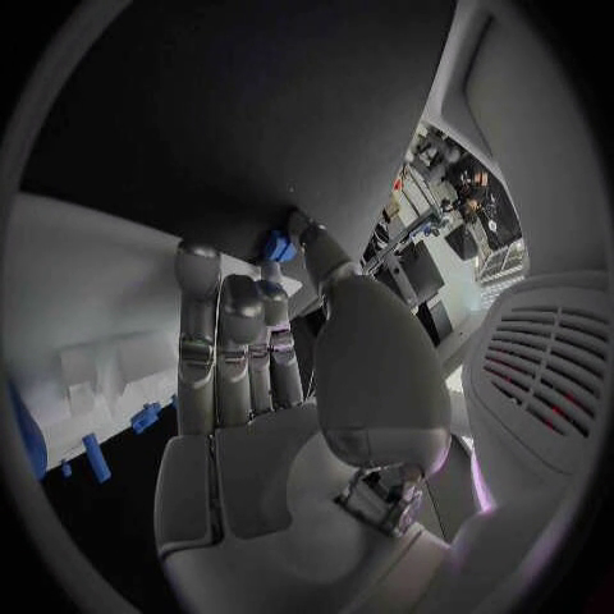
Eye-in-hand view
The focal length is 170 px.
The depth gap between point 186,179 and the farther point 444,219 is 72.4 centimetres.
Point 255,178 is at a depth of 6.4 centimetres.
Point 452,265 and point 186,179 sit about 312.6 centimetres from each other.
